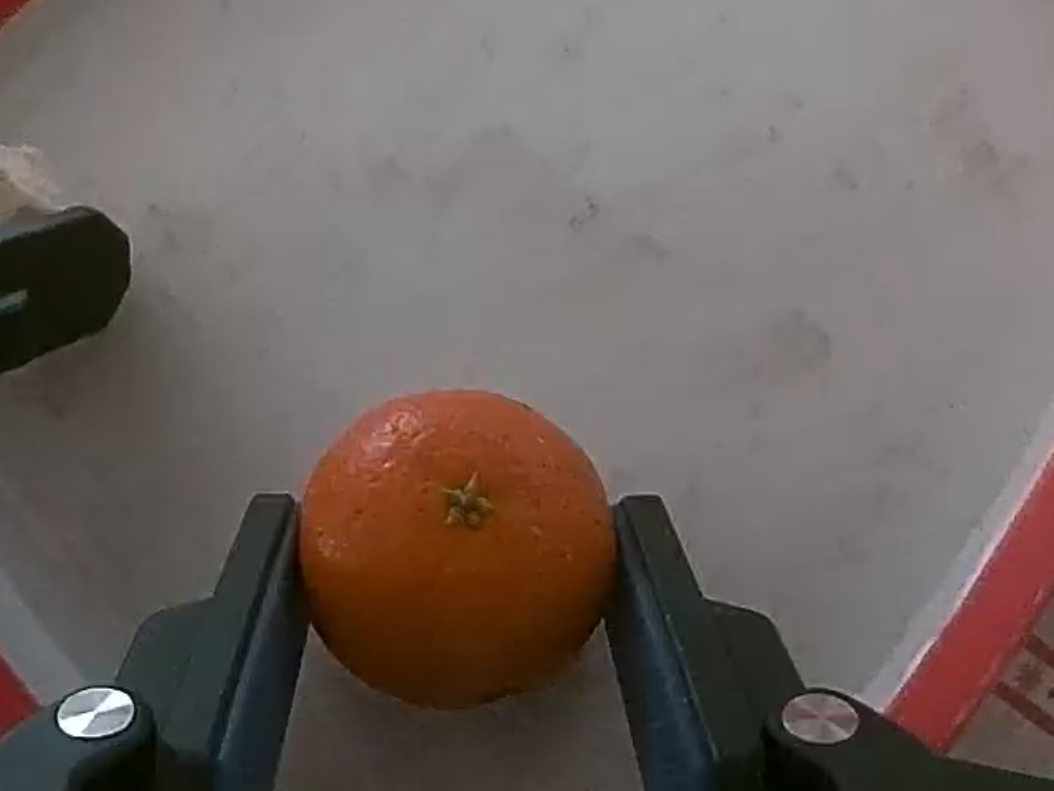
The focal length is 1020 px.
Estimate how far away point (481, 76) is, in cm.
17.2
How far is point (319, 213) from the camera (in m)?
0.164
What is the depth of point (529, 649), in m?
0.099
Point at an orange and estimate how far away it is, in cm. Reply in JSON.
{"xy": [461, 570], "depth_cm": 9.8}
